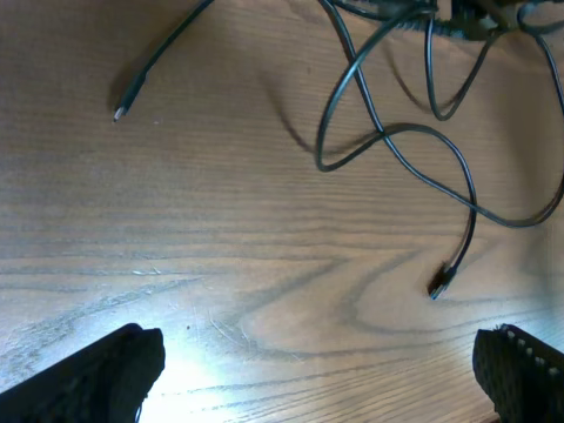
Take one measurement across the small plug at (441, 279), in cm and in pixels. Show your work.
Actual size ≈ 3.3 cm
Edge pixels: (431, 297), (449, 268)
Apparent size = sqrt((449 - 431)^2 + (297 - 268)^2) = 34 px
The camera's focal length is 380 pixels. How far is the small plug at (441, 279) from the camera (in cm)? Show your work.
Depth = focal length * actual size / apparent size = 380 * 3.3 / 34 = 36.9 cm
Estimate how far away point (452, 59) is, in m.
0.365
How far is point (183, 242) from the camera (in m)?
0.243
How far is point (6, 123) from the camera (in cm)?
19.7
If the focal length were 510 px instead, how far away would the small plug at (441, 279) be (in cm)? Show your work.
Depth = focal length * actual size / apparent size = 510 * 3.3 / 34 = 49.5 cm
